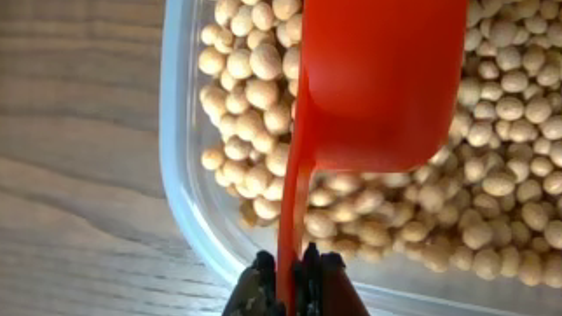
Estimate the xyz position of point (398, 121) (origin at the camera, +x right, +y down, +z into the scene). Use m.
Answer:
(0.022, -0.007, 0.104)

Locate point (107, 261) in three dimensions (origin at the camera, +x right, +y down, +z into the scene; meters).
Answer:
(-0.070, 0.041, 0.233)

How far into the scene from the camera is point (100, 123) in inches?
8.72

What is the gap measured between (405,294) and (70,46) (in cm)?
15.7

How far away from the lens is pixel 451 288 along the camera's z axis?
0.456 ft

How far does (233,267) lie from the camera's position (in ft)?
0.46

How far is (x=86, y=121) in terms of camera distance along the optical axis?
22.3 centimetres

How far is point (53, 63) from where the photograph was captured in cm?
22.1

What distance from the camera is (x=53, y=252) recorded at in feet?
0.78

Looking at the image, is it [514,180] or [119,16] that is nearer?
[514,180]

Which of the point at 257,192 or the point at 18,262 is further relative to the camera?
the point at 18,262

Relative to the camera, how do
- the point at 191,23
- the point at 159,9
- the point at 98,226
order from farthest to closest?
1. the point at 98,226
2. the point at 159,9
3. the point at 191,23

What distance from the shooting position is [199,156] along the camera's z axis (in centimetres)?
14.0

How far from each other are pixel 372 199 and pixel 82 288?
149mm

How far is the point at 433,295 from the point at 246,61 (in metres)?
0.07

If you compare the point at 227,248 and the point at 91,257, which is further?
the point at 91,257

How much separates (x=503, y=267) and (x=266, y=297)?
0.254 feet

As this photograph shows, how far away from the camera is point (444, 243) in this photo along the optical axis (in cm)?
14.2

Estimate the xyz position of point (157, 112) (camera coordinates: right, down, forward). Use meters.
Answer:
(-0.047, -0.017, 0.215)

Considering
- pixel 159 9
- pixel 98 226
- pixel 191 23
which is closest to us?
pixel 191 23

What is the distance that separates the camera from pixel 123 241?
0.23 m

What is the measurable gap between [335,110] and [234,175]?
0.158 ft

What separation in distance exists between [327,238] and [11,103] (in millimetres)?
154
